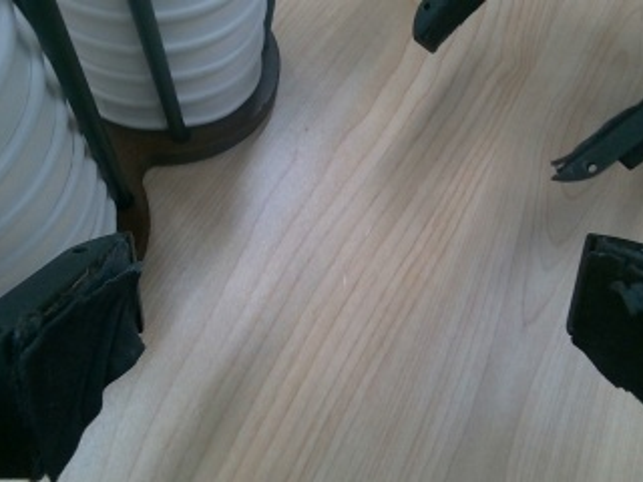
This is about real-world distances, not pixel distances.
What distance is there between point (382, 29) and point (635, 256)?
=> Straight line: 21.3 cm.
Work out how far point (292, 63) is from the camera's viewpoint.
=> 22.5 cm, roughly.
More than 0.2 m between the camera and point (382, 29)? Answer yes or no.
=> Yes.
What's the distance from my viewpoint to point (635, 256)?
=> Estimated at 7.2 cm.
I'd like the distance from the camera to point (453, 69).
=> Point (453, 69) sits about 24.3 cm away.
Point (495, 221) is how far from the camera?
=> Approximately 21.0 cm.
